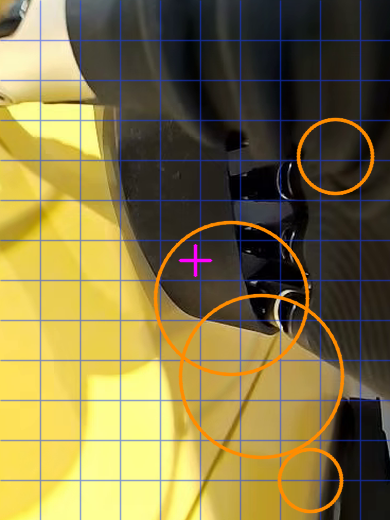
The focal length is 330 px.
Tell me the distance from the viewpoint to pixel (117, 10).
Approx. 54 millimeters.
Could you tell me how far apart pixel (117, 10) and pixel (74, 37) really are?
Approx. 12 millimeters.
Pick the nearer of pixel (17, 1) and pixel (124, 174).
Pixel (17, 1).
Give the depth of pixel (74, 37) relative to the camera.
Approx. 61 millimeters.
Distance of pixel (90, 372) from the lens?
Approx. 135 millimeters.
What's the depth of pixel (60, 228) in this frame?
Approx. 122 millimeters.
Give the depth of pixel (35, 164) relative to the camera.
Approx. 114 millimeters.
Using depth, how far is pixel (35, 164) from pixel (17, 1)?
Approx. 57 millimeters.
